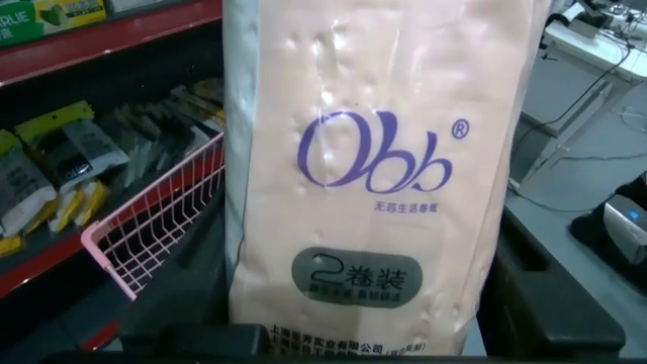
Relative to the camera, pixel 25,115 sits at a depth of 780 millimeters.
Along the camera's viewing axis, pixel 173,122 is 936 millimeters out.
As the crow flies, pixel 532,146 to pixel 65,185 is 2223 millimeters.
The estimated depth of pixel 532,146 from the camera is 1975 millimeters.
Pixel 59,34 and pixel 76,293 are 755 millimeters apart.
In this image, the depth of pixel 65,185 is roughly 721 millimeters.
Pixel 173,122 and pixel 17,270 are 484 millimeters apart.
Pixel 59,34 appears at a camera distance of 515 millimeters.
